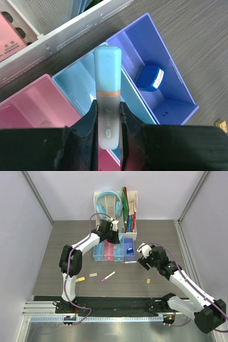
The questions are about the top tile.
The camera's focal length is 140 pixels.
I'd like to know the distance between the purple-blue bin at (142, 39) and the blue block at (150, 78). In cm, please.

6.4 centimeters

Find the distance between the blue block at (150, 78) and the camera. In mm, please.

222 millimeters

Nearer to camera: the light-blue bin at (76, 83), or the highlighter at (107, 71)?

the highlighter

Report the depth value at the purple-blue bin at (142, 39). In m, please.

0.225 meters

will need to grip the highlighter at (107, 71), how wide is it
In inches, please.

0.9 inches

